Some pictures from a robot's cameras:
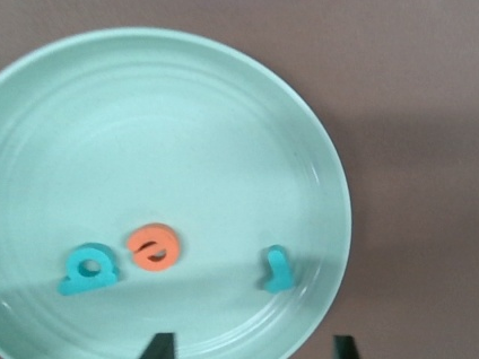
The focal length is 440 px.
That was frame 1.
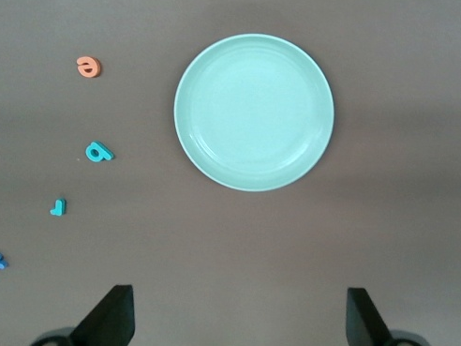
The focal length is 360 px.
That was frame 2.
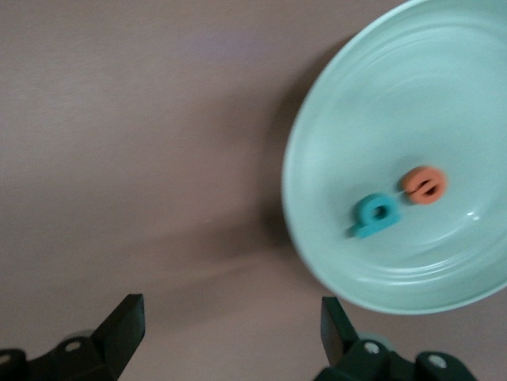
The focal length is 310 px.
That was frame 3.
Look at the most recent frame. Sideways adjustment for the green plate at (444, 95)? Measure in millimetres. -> Right 126 millimeters
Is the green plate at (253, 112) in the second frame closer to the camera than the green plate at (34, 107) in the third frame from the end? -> No
